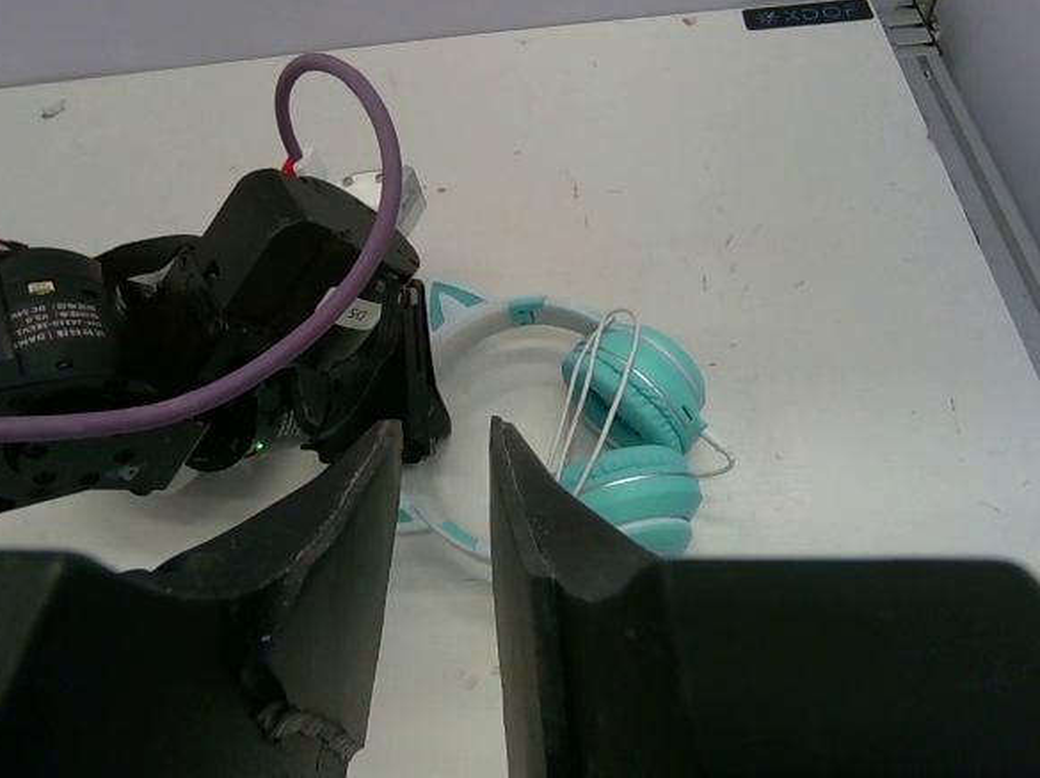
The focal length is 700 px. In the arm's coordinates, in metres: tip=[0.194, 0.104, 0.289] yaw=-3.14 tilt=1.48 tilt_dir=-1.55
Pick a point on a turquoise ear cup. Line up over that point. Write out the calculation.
Turquoise ear cup: pixel (642, 489)
Going straight down, the gripper lands at: (548, 672)
Gap right in the image: about 0.057 m
Gap up in the image: about 0.072 m
Image right, in the arm's axes = (cos(yaw), sin(yaw)) = (cos(-3.14), sin(-3.14)) = (-1.000, -0.002)
Image up, in the arm's axes = (-sin(yaw), cos(yaw)) = (0.002, -1.000)
Move = gap right * image right + gap up * image up = 0.057 * (-1.000, -0.002) + 0.072 * (0.002, -1.000) = (-0.057, -0.072) m
Target = tip + move = (0.194, 0.104) + (-0.057, -0.072) = (0.137, 0.032) m
Length of the move = sqrt((-0.057)^2 + (-0.072)^2) = 0.092 m
Already lined up (within 0.02 m)? 0.092 >= 0.02, so no
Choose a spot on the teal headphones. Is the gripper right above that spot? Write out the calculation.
Teal headphones: pixel (635, 386)
Going straight down, the gripper lands at: (548, 672)
Gap right in the image: about 0.060 m
Gap up in the image: about 0.132 m
Image right, in the arm's axes = (cos(yaw), sin(yaw)) = (cos(-3.14), sin(-3.14)) = (-1.000, -0.002)
Image up, in the arm's axes = (-sin(yaw), cos(yaw)) = (0.002, -1.000)
Move = gap right * image right + gap up * image up = 0.060 * (-1.000, -0.002) + 0.132 * (0.002, -1.000) = (-0.060, -0.132) m
Target = tip + move = (0.194, 0.104) + (-0.060, -0.132) = (0.134, -0.028) m
Length of the move = sqrt((-0.060)^2 + (-0.132)^2) = 0.145 m
Lined up (within 0.02 m)? 0.145 >= 0.02, so no
